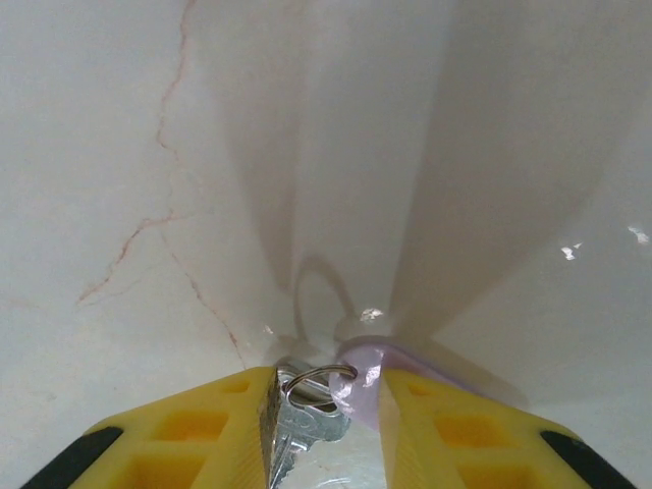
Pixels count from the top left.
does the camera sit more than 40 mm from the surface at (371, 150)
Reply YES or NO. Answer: YES
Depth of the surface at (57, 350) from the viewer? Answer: The camera is 120 mm from the surface at (57, 350).
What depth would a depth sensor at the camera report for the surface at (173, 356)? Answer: It's about 109 mm away.
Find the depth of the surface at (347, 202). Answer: Roughly 80 mm.
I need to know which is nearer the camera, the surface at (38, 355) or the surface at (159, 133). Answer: Pretty sure it's the surface at (159, 133).
